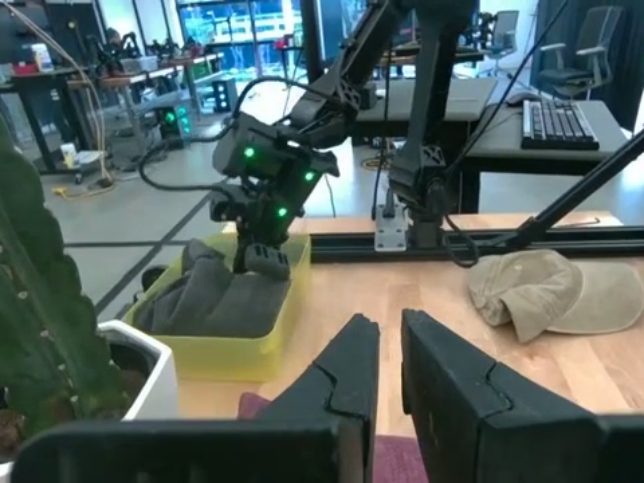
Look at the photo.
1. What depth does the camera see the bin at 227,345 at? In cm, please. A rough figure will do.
47 cm
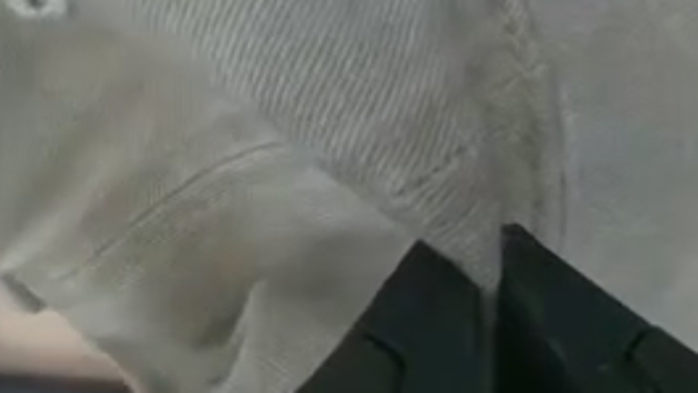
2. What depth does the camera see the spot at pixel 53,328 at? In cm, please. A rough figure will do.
41 cm
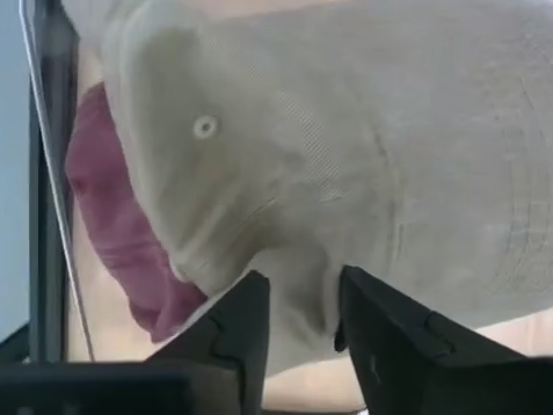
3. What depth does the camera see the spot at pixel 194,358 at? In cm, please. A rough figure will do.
6 cm
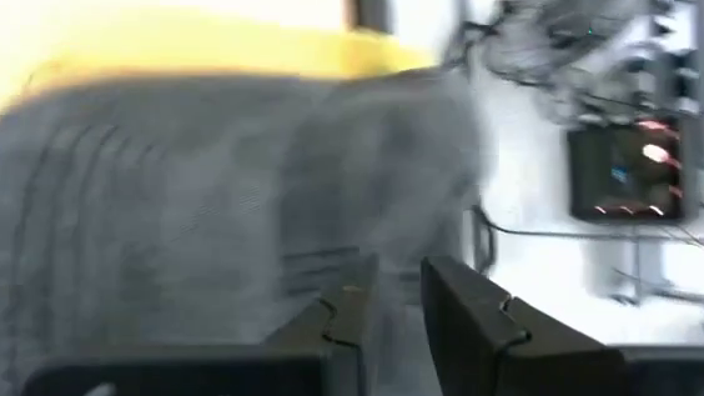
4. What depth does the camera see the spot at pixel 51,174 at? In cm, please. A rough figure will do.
13 cm
